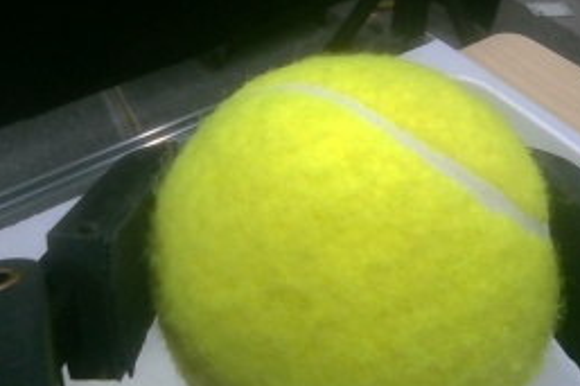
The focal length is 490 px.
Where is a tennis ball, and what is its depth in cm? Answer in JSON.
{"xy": [353, 253], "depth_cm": 6.3}
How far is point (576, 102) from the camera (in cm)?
39.3
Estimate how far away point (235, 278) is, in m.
0.066
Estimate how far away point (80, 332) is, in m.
0.069
